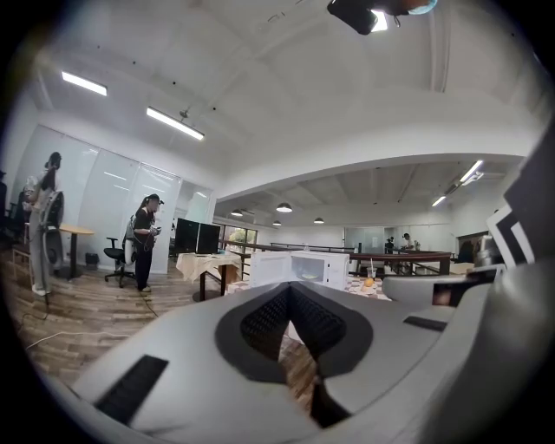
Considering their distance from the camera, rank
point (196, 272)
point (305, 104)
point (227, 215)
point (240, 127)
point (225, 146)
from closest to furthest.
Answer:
point (196, 272), point (305, 104), point (240, 127), point (225, 146), point (227, 215)

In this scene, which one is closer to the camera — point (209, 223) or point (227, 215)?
point (209, 223)

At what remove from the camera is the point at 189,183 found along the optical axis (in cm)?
291.0

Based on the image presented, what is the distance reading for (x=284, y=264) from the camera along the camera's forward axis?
0.98 metres

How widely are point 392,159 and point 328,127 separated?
1116 mm

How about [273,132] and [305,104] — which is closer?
[305,104]

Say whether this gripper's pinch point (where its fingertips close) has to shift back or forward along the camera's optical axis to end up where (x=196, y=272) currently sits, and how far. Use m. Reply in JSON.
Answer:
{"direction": "forward", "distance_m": 1.291}

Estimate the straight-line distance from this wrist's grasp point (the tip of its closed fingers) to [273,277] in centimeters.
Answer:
85.3

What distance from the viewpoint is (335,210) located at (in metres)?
5.24

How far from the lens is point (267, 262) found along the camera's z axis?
836 millimetres

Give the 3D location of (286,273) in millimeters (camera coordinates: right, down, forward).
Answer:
(28, 424, 975)

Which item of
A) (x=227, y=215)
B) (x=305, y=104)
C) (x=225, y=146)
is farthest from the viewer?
(x=227, y=215)

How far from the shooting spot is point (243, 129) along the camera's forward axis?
2.66 metres

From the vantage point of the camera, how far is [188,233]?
5.304 ft

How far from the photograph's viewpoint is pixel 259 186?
100.20 inches

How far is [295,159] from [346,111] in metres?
1.20

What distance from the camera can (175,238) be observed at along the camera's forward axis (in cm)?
140.2

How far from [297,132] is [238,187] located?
1.74 m

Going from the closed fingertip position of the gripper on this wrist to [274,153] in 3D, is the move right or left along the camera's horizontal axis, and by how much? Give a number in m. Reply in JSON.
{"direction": "left", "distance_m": 0.179}

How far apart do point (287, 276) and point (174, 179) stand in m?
3.44

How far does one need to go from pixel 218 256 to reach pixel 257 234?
3634 mm

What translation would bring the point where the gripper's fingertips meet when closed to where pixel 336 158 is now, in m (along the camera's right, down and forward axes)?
(0.730, -0.893, 1.521)

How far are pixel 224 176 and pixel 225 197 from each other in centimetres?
70.8

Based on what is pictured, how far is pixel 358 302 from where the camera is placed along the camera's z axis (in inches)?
2.48

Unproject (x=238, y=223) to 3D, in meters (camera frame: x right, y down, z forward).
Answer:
(-1.819, 0.165, 5.233)

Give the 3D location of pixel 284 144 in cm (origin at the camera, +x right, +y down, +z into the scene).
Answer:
(1.8, -144.9, 232.6)
